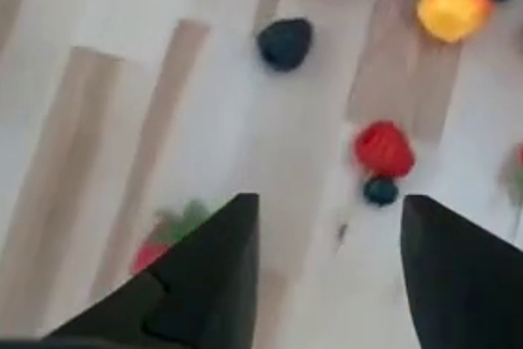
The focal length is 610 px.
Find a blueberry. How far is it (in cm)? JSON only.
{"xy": [284, 39], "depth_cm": 26.5}
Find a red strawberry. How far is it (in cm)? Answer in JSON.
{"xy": [382, 153], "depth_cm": 26.0}
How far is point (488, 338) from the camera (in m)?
0.072
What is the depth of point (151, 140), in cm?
27.2
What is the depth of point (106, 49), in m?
0.278
